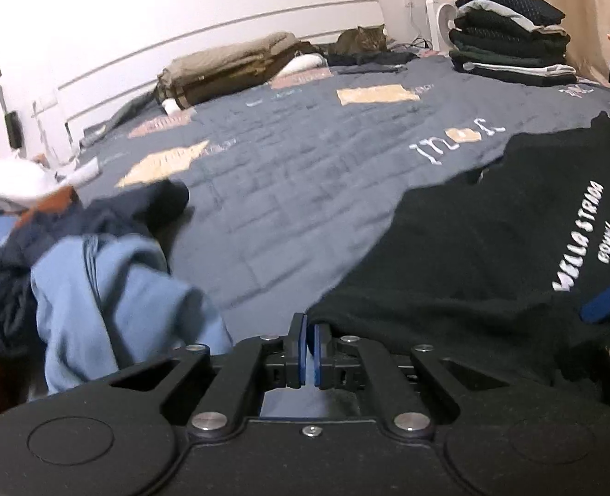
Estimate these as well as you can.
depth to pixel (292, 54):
135.0 cm
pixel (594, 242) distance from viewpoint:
23.7 cm
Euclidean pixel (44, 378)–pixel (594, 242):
52.1 cm
